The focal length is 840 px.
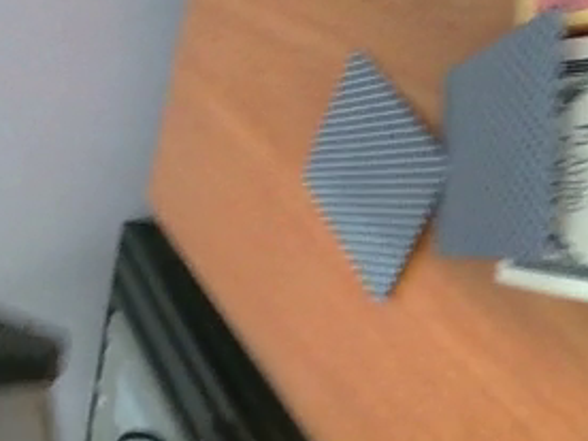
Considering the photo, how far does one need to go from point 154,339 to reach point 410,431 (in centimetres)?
27.3

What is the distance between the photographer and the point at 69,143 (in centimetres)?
55.8

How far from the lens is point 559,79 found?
0.700ft

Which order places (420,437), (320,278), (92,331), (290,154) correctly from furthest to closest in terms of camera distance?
(92,331) → (290,154) → (320,278) → (420,437)

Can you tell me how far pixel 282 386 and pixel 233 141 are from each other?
130mm

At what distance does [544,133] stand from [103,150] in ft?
1.31

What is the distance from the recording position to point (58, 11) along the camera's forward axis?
0.52 metres

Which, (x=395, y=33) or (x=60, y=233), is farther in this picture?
(x=60, y=233)

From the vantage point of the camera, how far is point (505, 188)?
235 mm

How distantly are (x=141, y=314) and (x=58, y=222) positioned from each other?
8.9 cm

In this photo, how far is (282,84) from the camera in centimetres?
38.6

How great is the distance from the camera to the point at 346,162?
0.34 metres

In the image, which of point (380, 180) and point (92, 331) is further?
point (92, 331)

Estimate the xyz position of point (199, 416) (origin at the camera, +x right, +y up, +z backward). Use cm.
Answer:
(-5.3, -11.0, -45.9)

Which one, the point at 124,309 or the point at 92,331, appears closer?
the point at 124,309

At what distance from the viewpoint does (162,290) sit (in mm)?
525

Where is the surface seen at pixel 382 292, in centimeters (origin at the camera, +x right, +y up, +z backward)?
(3.2, -2.7, -30.6)

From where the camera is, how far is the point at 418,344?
28.9 cm

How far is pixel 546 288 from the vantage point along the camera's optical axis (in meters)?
0.21

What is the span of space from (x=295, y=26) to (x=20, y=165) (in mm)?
253

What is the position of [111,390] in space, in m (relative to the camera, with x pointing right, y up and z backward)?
(-0.133, -0.125, -0.600)

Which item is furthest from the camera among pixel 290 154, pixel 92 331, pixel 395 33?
pixel 92 331

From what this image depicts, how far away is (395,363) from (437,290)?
0.04m
